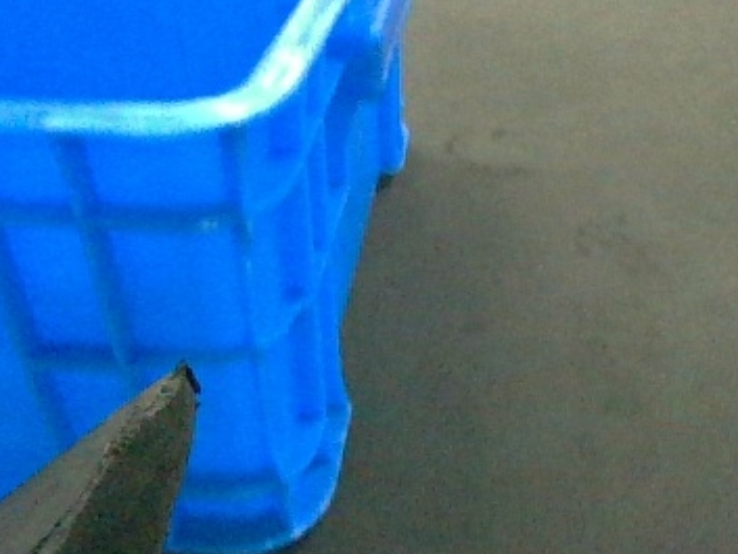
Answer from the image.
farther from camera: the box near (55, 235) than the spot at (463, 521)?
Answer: No.
